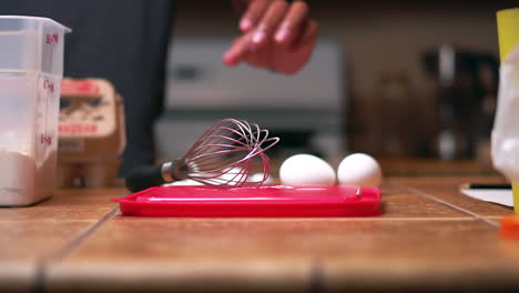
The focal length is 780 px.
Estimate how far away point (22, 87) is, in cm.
65.4
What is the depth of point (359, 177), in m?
0.75
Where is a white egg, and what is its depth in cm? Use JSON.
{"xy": [306, 171], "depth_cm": 73.2}
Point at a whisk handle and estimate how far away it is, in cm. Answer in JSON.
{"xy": [149, 177], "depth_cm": 73.3}
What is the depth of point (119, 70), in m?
1.10
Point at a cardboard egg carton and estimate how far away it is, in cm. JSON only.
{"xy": [90, 133], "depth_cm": 84.4}
